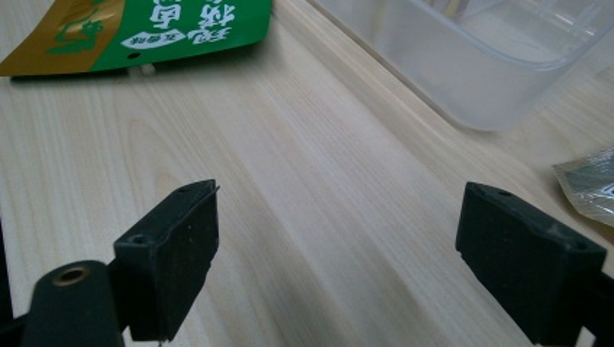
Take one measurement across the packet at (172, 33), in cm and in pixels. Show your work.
Actual span ≈ 16.0 cm
Edge pixels: (26, 38), (267, 30)
Span in the image = √((267 - 26)² + (38 - 30)²) = 241 px
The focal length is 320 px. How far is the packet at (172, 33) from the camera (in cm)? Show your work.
Distance from the camera = focal length · actual span / span in the image = 320 · 16.0 / 241 = 21.2 cm
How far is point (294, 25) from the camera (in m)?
0.220
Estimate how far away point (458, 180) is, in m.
0.152
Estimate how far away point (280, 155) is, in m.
0.161
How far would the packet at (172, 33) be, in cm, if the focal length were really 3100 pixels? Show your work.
Distance from the camera = focal length · actual span / span in the image = 3100 · 16.0 / 241 = 205.8 cm
